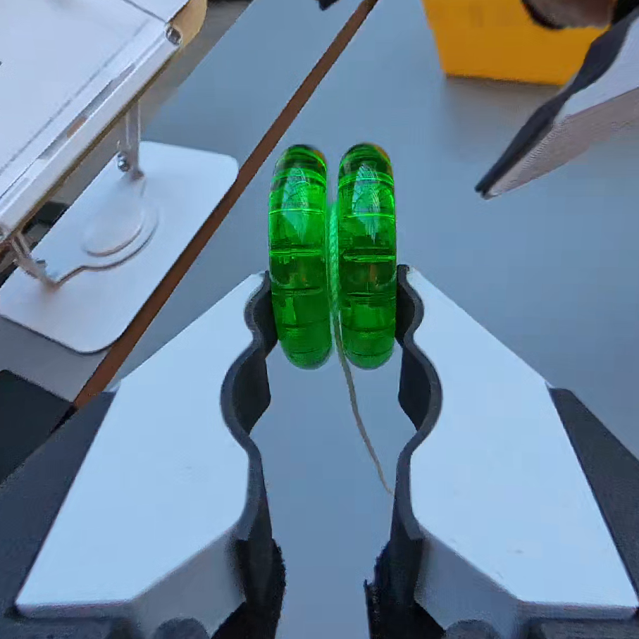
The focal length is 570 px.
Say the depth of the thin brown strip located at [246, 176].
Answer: Somewhere near 530 millimetres.
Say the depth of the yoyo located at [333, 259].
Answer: Somewhere near 126 millimetres.
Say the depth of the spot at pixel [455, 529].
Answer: Somewhere near 70 millimetres.
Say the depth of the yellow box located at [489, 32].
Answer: Somewhere near 449 millimetres.
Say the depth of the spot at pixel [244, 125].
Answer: Somewhere near 574 millimetres.
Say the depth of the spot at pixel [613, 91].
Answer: Somewhere near 132 millimetres.
